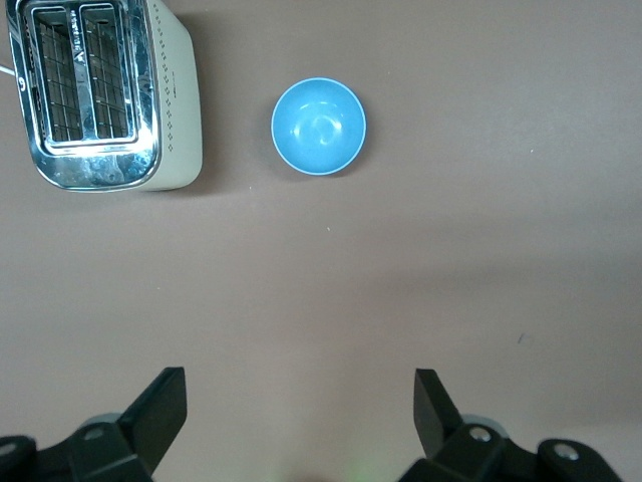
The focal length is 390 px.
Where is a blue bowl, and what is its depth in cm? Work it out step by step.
Location: (317, 115)
Edges: (318, 77), (318, 174)
Size in the image = 174 − 77 = 97 px
Actual size ≈ 13.6 cm
Distance = focal length × actual size / size in the image = 390 × 13.6 / 97 = 54.7 cm
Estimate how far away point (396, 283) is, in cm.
63.6
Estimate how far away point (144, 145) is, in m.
0.436
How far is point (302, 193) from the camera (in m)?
0.619
